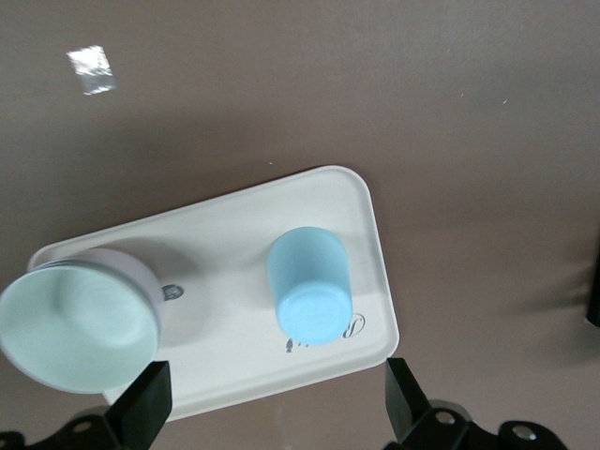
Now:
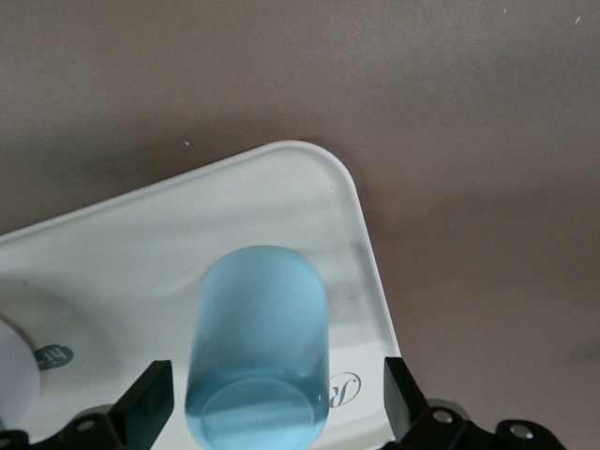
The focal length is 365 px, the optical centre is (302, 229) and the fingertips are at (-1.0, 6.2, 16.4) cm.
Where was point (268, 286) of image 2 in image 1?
[317, 248]
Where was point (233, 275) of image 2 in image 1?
[293, 241]
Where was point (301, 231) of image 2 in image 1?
[334, 219]
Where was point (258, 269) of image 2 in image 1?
[309, 238]
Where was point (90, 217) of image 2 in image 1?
[208, 206]
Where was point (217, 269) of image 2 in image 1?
[281, 239]
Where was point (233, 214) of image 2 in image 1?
[294, 207]
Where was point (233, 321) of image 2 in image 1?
[297, 263]
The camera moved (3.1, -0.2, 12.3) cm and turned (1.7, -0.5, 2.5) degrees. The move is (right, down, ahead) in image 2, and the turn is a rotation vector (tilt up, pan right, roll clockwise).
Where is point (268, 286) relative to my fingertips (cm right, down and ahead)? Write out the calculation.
Same point in image 1: (317, 248)
Lens distortion: small
With the camera's turn undone = (317, 248) rotated by (-1.7, 0.5, -2.5) degrees = (321, 258)
Shift in x = 321 − 268 = 53 px
Pixels from centre = 321 − 302 = 19 px
Depth = (focal length × move right − pixels from centre × move ahead) / shift = (365 × 3.1 − 19 × 12.3) / 53 = (1131.5 − 233.7) / 53 = 897.8 / 53 = 16.9 cm
Right of the camera = (x − centre x) × depth / focal length = (268 − 302) × 16.9 / 365 = -1.6 cm
Down from the camera = (y − centre y) × depth / focal length = (286 − 229) × 16.9 / 365 = 2.6 cm
From the fingertips = (right, down, depth) − fingertips = (-1.6, 2.6, 16.9) − (-1.0, 6.2, 16.4) = (-0.6, -3.6, 0.5) cm
Is that point where the fingertips would close? no
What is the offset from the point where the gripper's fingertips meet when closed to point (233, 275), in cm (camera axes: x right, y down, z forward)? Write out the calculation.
Same point in image 1: (293, 241)
Lens distortion: small
With the camera's turn undone = (293, 241) rotated by (-1.7, 0.5, -2.5) degrees = (297, 252)
Shift in x = 297 − 233 = 64 px
Pixels from centre = 297 − 302 = -5 px
Depth = (focal length × move right − pixels from centre × move ahead) / shift = (365 × 3.1 − (-5) × 12.3) / 64 = (1131.5 − (-61.5)) / 64 = 1193 / 64 = 18.6 cm
Right of the camera = (x − centre x) × depth / focal length = (233 − 302) × 18.6 / 365 = -3.5 cm
Down from the camera = (y − centre y) × depth / focal length = (275 − 229) × 18.6 / 365 = 2.3 cm
From the fingertips = (right, down, depth) − fingertips = (-3.5, 2.3, 18.6) − (-1.0, 6.2, 16.4) = (-2.5, -3.9, 2.2) cm
Is that point where the fingertips would close? no
